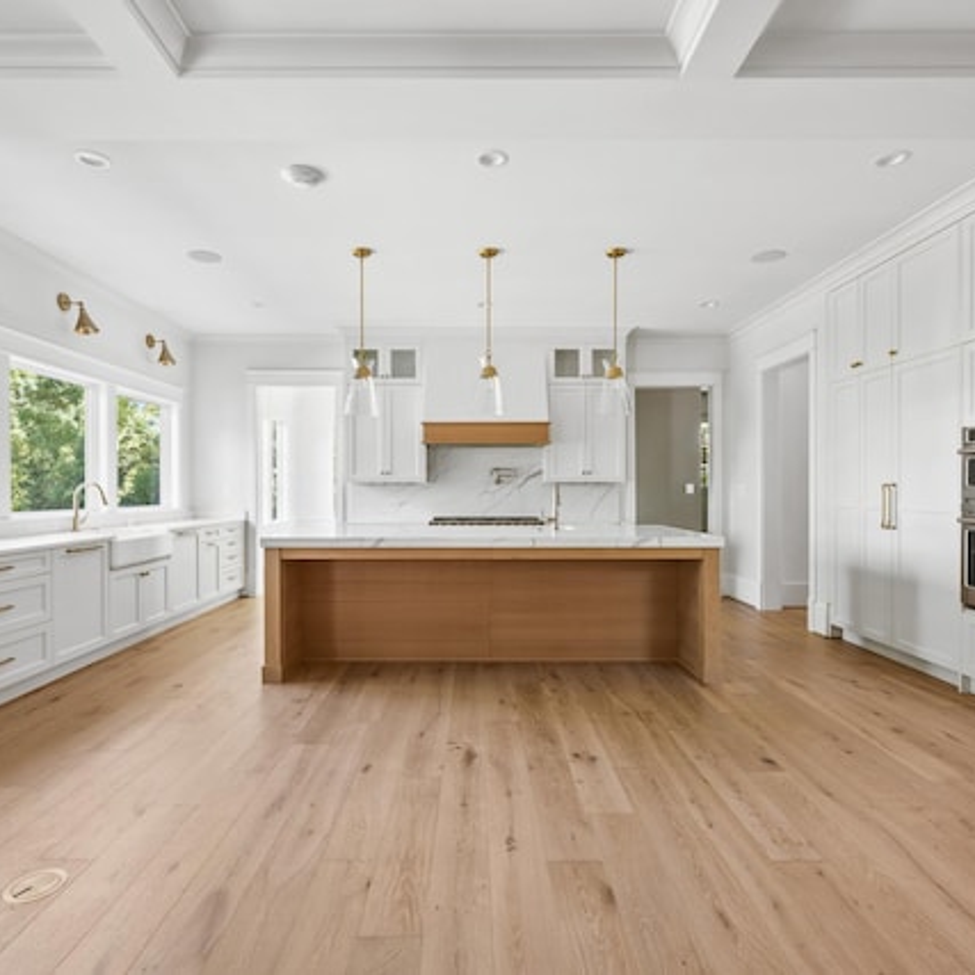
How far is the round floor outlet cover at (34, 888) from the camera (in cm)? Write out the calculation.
Endpoints: (1, 899), (68, 872)
Actual size ≈ 19.1 cm
Size in the image = √((68 − 1)² + (899 − 872)²) = 72 px
Focal length ≈ 640 px
Depth = focal length × actual size / size in the image = 640 × 19.1 / 72 = 169.8 cm
